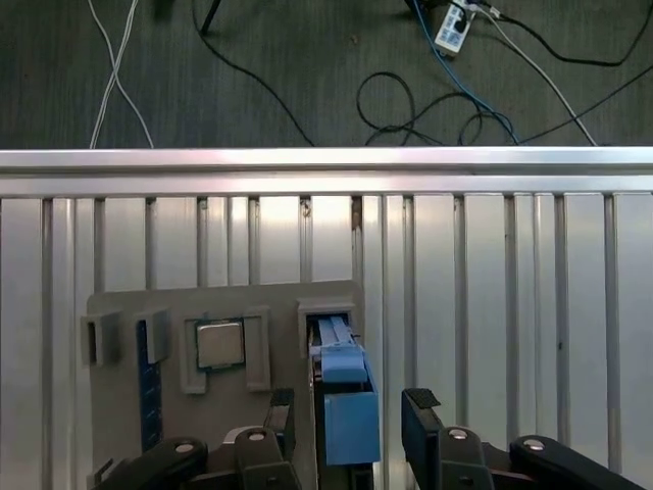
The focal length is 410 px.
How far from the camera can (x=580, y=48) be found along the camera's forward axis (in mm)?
1190

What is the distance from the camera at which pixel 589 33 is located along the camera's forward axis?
3.909ft

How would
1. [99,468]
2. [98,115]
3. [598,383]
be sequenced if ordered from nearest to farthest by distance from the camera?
[99,468]
[598,383]
[98,115]

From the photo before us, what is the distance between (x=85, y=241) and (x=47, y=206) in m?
0.043

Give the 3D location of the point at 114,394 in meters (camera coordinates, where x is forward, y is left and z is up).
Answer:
(0.300, 0.157, -0.108)

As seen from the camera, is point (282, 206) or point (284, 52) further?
point (284, 52)

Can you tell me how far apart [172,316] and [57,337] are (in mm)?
96

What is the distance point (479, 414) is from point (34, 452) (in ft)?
1.129

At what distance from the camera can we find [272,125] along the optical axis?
1.165 metres

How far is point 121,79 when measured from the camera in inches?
45.86

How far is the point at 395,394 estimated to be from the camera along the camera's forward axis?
31.3cm

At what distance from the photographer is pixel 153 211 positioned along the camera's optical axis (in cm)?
31.8

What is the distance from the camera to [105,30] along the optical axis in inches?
45.96

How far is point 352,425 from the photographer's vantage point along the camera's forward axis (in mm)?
153

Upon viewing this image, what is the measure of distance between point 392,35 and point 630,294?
1.078 metres

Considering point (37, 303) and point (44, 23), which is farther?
point (44, 23)

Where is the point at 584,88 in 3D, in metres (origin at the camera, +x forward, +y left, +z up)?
(1.188, -0.772, 0.479)

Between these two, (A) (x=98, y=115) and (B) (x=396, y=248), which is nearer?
(B) (x=396, y=248)

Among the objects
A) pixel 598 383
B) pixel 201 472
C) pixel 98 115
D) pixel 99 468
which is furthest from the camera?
pixel 98 115

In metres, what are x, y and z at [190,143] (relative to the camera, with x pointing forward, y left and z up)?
(1.161, 0.385, 0.305)

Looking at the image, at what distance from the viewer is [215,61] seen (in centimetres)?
116.6

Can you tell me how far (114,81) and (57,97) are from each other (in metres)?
0.174

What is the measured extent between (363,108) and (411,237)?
3.083 ft
